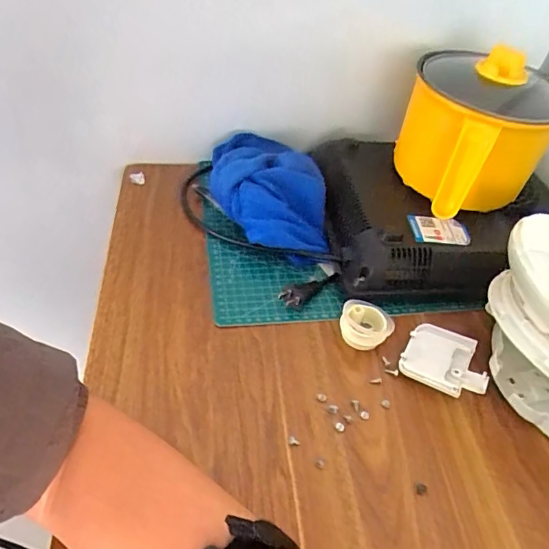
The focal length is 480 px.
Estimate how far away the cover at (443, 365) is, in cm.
47.2
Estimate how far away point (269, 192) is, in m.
0.558
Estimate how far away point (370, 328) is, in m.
0.473
